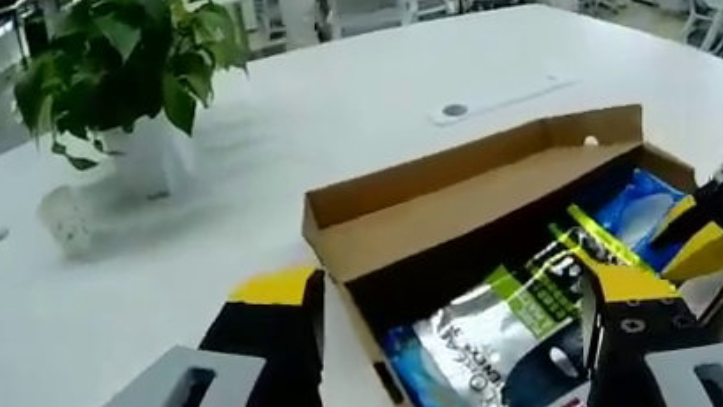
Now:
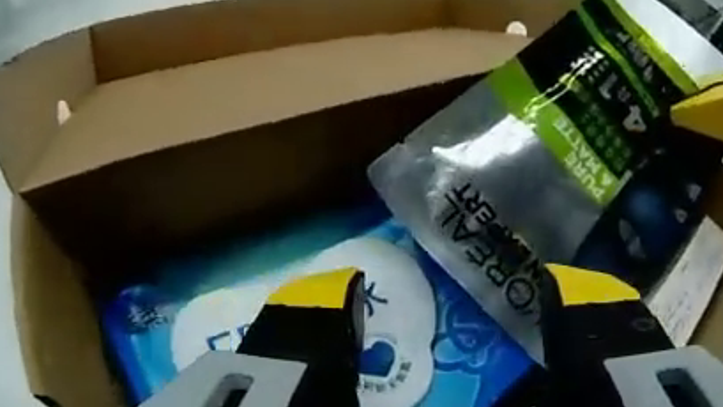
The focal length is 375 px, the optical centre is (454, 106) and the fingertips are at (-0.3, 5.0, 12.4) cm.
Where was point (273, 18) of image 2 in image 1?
[432, 172]
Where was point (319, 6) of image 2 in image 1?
[456, 158]
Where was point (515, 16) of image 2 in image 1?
[588, 132]
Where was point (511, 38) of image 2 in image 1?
[590, 150]
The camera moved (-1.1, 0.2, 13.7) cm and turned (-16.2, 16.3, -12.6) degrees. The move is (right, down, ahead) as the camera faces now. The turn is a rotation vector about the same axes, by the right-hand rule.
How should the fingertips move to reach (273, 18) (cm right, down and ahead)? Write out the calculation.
Match in image 1: (432, 172)
Lens distortion: too large to triangulate
Depth ≈ 22.8 cm
Right of the camera ≈ -12.3 cm
Down from the camera ≈ -5.9 cm
Offset = (right, down, depth) - fingertips = (-12.3, -5.9, 22.8) - (-0.3, 5.0, 12.4) = (-12.0, -10.9, 10.4) cm
Between the fingers? no
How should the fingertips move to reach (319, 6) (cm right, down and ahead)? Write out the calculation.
Match in image 1: (456, 158)
Lens distortion: too large to triangulate
Depth ≈ 24.8 cm
Right of the camera ≈ -9.7 cm
Down from the camera ≈ -7.1 cm
Offset = (right, down, depth) - fingertips = (-9.7, -7.1, 24.8) - (-0.3, 5.0, 12.4) = (-9.4, -12.1, 12.4) cm
Between the fingers? no
